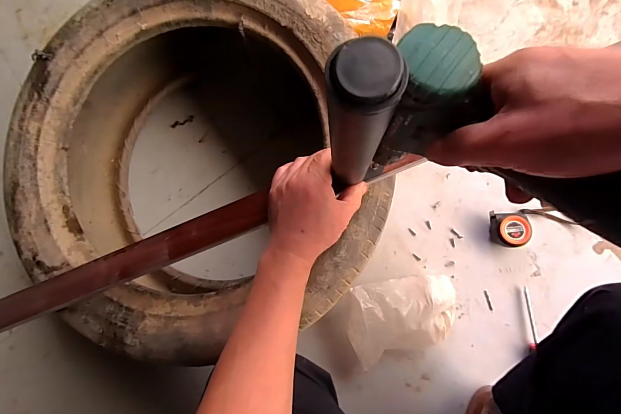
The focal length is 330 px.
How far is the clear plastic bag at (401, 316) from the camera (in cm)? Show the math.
Edge pixels: (347, 320), (455, 319)
Actual size ≈ 19.4 cm
Size in the image = √((455 - 347)² + (320 - 319)²) = 108 px
Depth = focal length · actual size / size in the image = 330 · 19.4 / 108 = 59.3 cm
